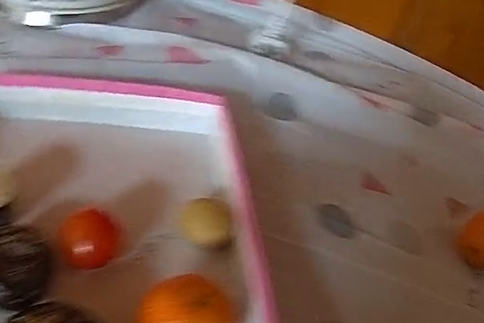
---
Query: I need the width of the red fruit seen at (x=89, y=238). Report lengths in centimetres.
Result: 3
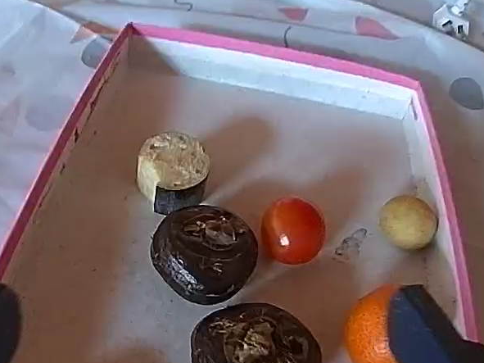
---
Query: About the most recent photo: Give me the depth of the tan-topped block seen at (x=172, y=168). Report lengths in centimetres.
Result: 22
